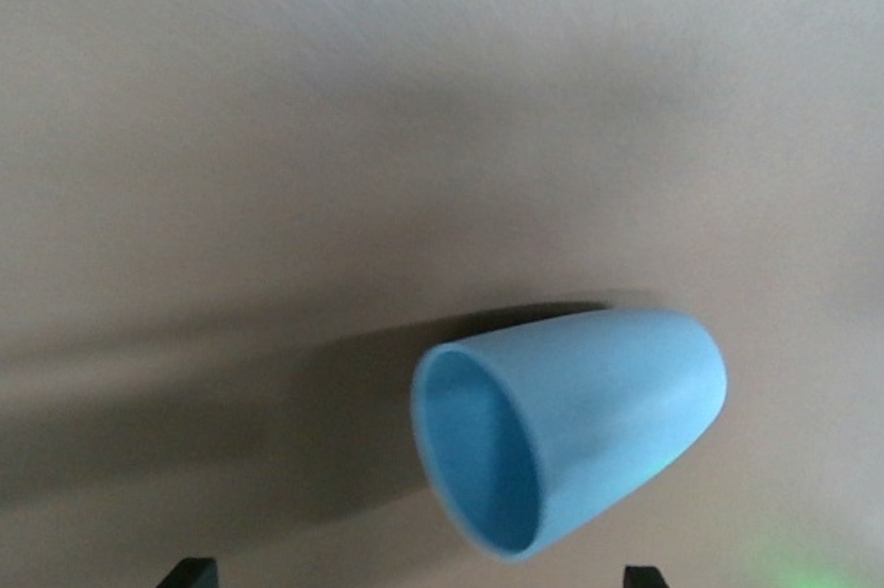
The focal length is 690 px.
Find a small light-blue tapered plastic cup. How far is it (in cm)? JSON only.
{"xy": [542, 420], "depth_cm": 19.5}
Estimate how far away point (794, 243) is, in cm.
33.6
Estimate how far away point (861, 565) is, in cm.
56.8
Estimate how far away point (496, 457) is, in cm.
25.8
